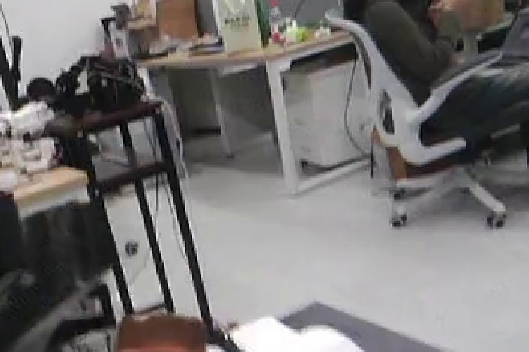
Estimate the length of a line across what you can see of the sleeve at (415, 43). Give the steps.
Real span ~ 36.2 cm
Opposite edges: (372, 35), (454, 52)
Span in pixels = sqrt((454 - 372)**2 + (52 - 35)**2) = 84 px
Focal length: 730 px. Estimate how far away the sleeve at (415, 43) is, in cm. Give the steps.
Distance from the camera = focal length * real span / span in pixels = 730 * 36.2 / 84 = 314.6 cm
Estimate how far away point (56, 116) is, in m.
2.26
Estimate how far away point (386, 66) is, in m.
3.03
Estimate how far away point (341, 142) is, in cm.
417.2
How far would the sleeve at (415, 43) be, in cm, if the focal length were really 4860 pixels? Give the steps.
Distance from the camera = focal length * real span / span in pixels = 4860 * 36.2 / 84 = 2094.4 cm
